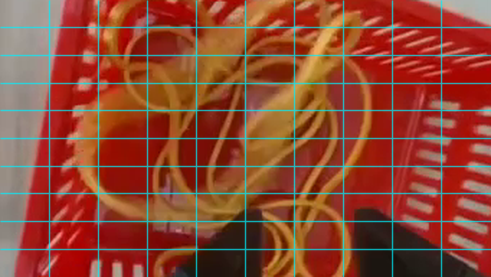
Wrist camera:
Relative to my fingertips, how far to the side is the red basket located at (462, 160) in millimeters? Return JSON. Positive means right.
{"right_mm": 64}
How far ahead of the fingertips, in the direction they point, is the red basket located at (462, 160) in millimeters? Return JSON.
{"answer_mm": 73}
